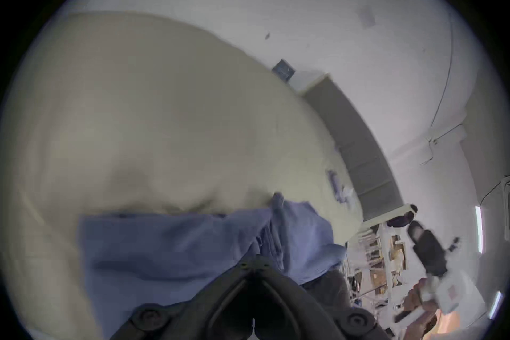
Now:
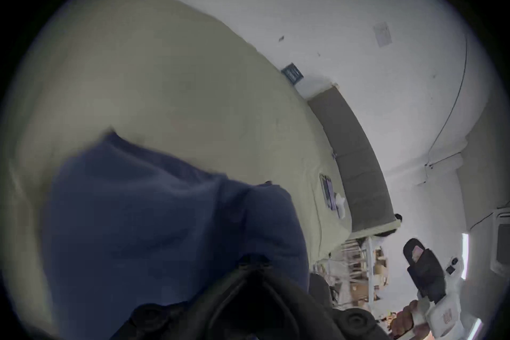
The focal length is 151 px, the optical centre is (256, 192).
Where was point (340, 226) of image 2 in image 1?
[350, 217]
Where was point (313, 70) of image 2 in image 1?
[306, 65]
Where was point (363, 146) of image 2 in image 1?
[364, 134]
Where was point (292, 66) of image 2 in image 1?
[282, 62]
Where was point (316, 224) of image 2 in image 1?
[326, 219]
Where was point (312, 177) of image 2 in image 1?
[318, 174]
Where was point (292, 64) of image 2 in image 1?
[282, 60]
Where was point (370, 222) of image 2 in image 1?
[381, 209]
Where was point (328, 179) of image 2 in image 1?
[333, 173]
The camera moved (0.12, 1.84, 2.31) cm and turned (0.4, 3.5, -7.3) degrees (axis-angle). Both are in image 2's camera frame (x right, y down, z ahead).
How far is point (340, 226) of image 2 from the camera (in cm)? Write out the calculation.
Match in image 1: (350, 217)
Lens distortion: too large to triangulate
Estimated depth ≈ 64.1 cm
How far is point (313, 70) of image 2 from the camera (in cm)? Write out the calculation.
Match in image 1: (306, 65)
Lens distortion: too large to triangulate
Estimated depth ≈ 88.9 cm
